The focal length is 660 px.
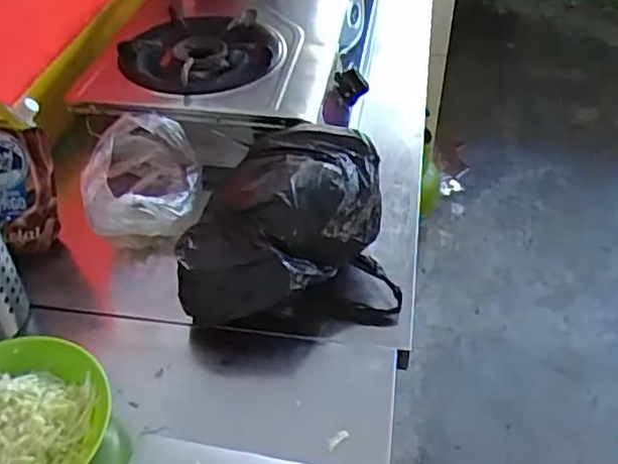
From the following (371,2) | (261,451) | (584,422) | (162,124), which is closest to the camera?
(261,451)

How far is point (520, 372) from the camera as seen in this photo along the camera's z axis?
5.007ft

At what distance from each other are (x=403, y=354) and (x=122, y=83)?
0.487 m

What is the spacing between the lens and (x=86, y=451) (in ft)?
1.839

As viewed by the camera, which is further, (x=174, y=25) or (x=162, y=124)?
(x=174, y=25)

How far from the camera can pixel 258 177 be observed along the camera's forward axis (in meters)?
0.690

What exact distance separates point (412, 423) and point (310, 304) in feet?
2.801

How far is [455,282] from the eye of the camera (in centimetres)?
171.4

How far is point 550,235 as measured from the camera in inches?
72.86

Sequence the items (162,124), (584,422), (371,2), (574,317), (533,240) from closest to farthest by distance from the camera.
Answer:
1. (162,124)
2. (371,2)
3. (584,422)
4. (574,317)
5. (533,240)

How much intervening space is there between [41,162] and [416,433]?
1028 mm

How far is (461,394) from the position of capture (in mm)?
1493

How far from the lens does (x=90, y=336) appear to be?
66.9 cm

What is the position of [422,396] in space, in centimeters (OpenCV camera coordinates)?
(25.8, 37.3, 148.6)

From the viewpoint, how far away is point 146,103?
32.03 inches

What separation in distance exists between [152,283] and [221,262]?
0.166m

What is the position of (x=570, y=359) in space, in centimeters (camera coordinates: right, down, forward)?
(61.3, 30.0, 154.4)

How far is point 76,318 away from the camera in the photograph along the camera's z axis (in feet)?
2.267

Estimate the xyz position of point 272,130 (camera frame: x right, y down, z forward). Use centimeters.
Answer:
(-4.4, -12.3, 79.8)

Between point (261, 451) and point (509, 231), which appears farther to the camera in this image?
point (509, 231)

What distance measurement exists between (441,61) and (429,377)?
2.517 feet

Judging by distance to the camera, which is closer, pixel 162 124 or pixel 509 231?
pixel 162 124

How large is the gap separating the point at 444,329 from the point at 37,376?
3.946 ft
